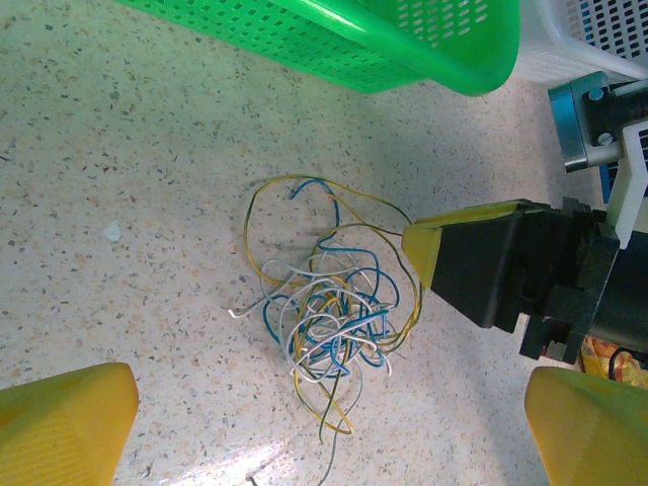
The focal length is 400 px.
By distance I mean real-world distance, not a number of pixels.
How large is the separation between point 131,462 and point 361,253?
185mm

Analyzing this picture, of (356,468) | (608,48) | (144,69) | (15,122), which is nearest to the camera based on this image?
(15,122)

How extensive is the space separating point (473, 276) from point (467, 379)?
18.5cm

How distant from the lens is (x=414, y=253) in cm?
22.4

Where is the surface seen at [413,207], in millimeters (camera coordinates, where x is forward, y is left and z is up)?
(326, -74, 29)

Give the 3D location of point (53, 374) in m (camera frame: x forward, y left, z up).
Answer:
(0.173, 0.120, -0.059)

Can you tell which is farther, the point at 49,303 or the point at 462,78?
the point at 462,78

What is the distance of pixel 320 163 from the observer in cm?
27.5

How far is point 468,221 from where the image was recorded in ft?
0.664

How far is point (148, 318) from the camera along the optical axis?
19.9 cm

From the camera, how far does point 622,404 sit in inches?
2.77

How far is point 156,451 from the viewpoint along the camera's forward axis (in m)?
0.194

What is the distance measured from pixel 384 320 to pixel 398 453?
0.102 meters

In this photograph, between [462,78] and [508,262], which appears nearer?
[508,262]

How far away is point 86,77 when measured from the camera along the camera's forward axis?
0.194 m

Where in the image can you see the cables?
(329,314)

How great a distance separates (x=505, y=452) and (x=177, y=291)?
0.340m

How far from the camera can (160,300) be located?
203 millimetres
